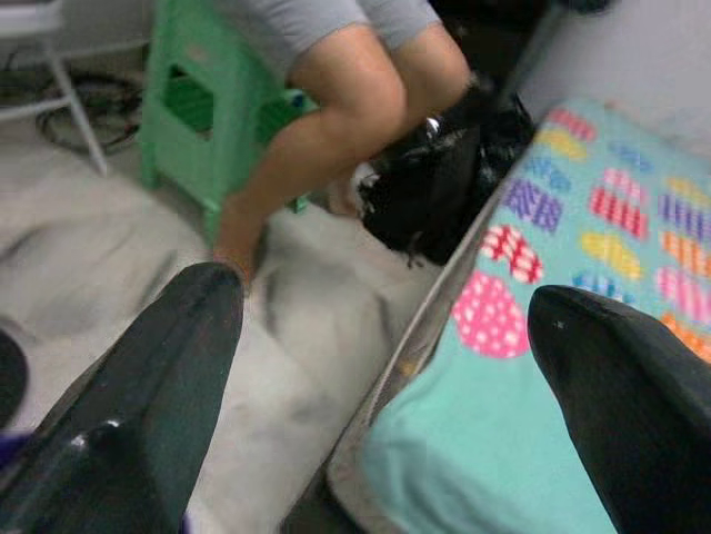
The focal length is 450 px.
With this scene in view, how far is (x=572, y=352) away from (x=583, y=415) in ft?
0.037

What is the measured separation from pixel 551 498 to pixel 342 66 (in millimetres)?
582

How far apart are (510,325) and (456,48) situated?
22.22 inches

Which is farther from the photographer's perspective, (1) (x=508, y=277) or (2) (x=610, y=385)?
(1) (x=508, y=277)

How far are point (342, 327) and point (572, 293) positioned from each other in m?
0.899

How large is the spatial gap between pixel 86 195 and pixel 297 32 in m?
0.608

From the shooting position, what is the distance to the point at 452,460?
1.356 feet

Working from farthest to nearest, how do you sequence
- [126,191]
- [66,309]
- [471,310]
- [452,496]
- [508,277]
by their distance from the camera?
[126,191], [66,309], [508,277], [471,310], [452,496]

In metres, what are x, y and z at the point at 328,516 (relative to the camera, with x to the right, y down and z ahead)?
(-0.037, 0.299, 0.541)

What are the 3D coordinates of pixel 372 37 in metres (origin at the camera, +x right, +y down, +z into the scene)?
(0.020, -0.337, 0.657)

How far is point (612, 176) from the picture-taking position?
1.028 m

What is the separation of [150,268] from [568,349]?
36.39 inches

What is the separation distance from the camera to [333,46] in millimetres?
629

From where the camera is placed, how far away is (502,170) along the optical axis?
1057mm

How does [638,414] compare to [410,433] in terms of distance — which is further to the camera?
[410,433]

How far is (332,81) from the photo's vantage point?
646mm

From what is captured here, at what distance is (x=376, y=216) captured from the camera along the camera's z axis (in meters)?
1.205

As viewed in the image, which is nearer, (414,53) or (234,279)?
(234,279)

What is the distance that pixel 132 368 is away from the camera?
62 mm

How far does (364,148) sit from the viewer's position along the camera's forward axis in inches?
26.84

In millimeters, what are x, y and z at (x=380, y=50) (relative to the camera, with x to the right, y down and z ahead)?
(31, -319, 661)

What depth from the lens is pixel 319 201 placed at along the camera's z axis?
1215mm

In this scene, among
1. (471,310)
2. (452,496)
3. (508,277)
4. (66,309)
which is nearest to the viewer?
(452,496)
